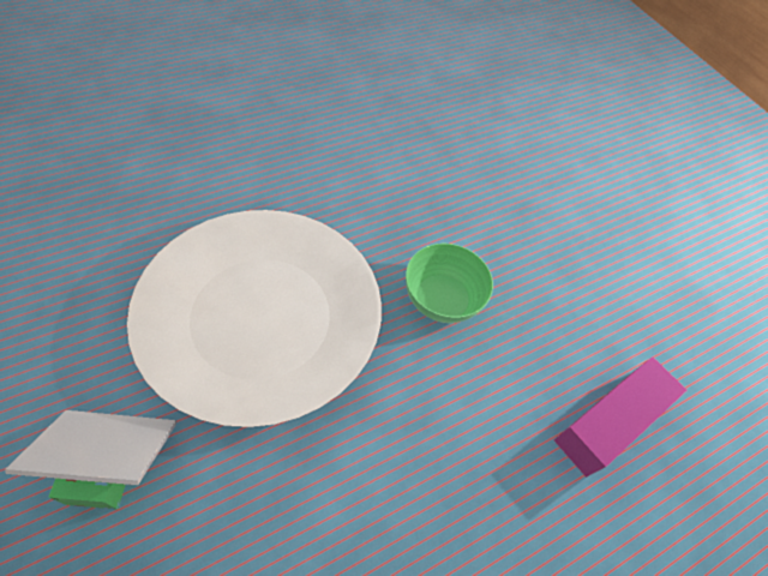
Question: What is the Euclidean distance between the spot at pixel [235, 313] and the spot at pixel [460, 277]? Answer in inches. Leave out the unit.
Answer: 9.2

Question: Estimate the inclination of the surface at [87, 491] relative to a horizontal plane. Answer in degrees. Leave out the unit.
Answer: 0

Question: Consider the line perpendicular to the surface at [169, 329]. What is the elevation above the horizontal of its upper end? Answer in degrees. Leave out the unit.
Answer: 67

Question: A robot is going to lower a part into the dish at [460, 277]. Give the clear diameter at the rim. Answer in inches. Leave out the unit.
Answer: 3.4

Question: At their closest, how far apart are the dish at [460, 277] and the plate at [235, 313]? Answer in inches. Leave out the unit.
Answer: 1.1

